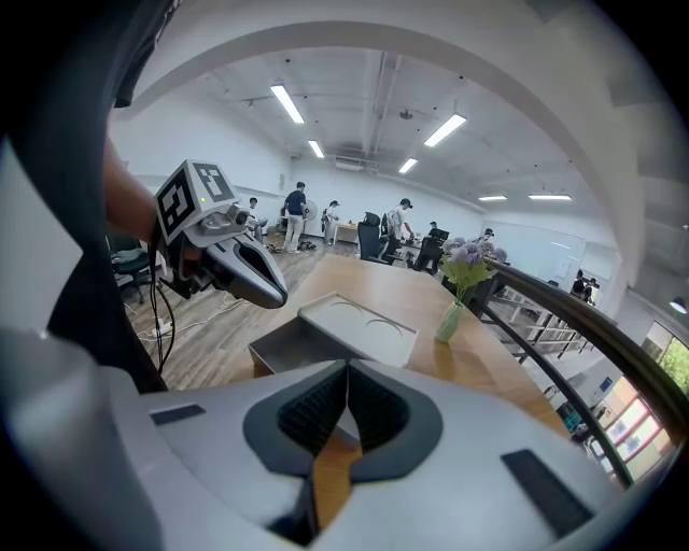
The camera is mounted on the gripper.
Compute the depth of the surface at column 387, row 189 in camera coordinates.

519 cm.

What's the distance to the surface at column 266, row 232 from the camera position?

483 cm.

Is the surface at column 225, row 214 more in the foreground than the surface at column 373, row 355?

Yep.

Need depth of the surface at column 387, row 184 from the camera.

513 cm.

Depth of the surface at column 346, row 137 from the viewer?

375 cm.

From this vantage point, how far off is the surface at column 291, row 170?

523 cm.

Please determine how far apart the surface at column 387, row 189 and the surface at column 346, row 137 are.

221 cm.

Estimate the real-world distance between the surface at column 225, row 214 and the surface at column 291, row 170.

667 cm.

